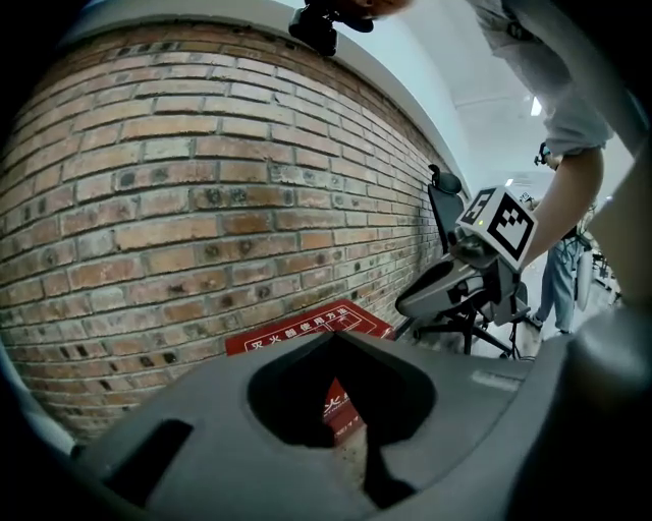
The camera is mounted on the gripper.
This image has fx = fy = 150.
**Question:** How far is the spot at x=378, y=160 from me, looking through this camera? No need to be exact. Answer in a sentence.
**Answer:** The depth of the spot at x=378, y=160 is 58cm.

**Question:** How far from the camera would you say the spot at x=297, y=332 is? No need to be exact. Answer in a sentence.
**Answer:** The camera sees the spot at x=297, y=332 at a depth of 33cm.

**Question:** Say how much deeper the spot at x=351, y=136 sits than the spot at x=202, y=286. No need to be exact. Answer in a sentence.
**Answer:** Depth-wise, the spot at x=351, y=136 exceeds the spot at x=202, y=286 by 19cm.

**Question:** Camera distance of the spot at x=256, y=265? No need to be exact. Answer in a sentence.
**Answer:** From the viewpoint of this photo, the spot at x=256, y=265 is 36cm away.

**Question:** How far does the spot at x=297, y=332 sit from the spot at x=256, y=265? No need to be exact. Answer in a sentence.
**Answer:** The real-world distance between the spot at x=256, y=265 and the spot at x=297, y=332 is approximately 19cm.

